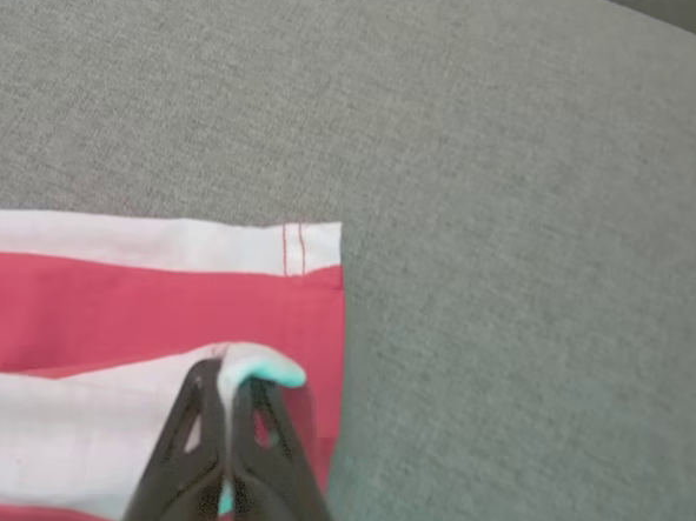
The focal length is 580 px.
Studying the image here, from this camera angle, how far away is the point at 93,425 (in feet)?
0.455

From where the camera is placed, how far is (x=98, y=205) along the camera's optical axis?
0.199 meters

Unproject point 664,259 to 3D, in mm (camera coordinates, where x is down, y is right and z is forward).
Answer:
(0, 114, 243)

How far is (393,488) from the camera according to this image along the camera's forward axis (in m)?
0.189

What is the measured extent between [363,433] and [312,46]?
15.4 centimetres

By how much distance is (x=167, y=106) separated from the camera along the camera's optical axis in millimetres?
221

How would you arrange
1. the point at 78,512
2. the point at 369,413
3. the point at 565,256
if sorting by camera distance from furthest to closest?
the point at 565,256 > the point at 369,413 > the point at 78,512

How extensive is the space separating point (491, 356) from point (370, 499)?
0.209ft

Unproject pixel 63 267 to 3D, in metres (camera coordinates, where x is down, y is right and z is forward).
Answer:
(0.002, -0.085, 0.164)

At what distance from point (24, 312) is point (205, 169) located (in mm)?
86

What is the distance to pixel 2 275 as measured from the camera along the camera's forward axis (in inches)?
6.27

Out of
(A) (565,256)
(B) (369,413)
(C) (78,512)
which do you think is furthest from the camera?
(A) (565,256)

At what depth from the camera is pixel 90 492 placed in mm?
134

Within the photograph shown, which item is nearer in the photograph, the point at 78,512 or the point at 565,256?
the point at 78,512

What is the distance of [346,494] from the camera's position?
0.185 meters

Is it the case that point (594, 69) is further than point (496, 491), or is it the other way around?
point (594, 69)

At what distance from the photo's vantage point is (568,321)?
0.736ft

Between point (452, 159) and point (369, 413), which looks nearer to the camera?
point (369, 413)

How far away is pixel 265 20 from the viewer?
244 mm

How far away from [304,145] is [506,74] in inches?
3.51

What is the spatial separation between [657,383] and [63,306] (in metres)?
0.199

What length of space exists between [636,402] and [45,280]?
0.198 meters

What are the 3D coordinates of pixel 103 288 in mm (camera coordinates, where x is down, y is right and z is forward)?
(8, -72, 164)
